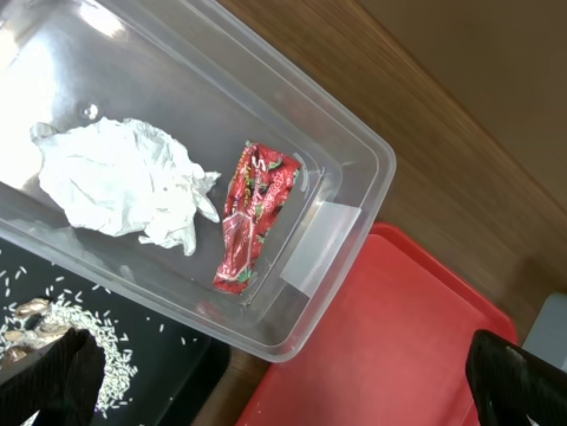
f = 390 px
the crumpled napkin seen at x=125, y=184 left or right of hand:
Left.
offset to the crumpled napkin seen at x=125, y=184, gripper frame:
Left 11.9 cm, down 3.8 cm, forward 20.3 cm.
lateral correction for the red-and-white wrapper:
Left 2.9 cm.
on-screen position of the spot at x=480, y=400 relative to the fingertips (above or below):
Below.
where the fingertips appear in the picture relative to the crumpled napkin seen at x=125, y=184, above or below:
Below.
